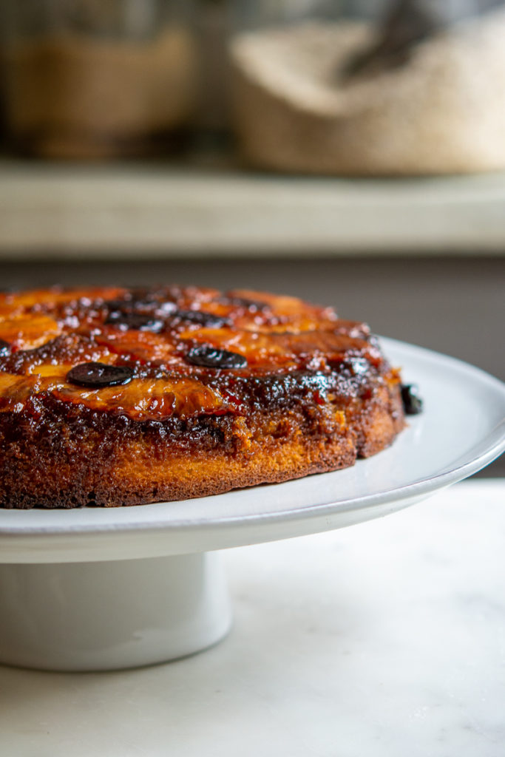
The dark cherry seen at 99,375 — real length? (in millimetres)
23mm
